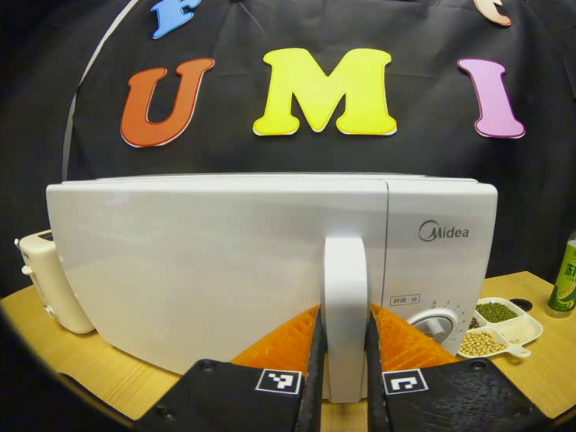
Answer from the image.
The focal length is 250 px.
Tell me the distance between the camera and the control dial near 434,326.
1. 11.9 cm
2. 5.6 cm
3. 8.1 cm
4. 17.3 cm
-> 1
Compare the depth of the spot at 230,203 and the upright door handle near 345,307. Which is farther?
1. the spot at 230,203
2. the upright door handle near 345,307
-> 1
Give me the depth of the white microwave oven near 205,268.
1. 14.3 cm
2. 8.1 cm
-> 1
